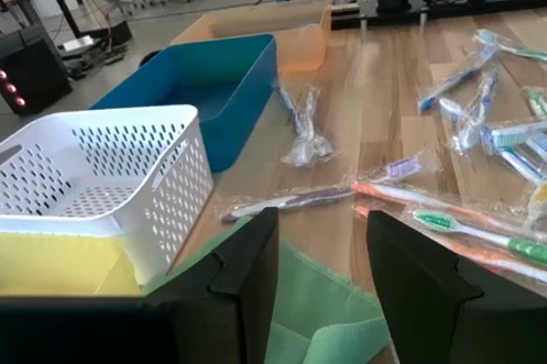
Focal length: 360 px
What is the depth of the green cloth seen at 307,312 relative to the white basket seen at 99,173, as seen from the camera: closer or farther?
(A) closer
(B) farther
A
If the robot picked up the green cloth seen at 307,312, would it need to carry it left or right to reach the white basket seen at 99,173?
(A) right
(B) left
B
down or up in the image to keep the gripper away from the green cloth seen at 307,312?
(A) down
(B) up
B
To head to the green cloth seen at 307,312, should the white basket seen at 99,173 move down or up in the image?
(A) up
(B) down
B
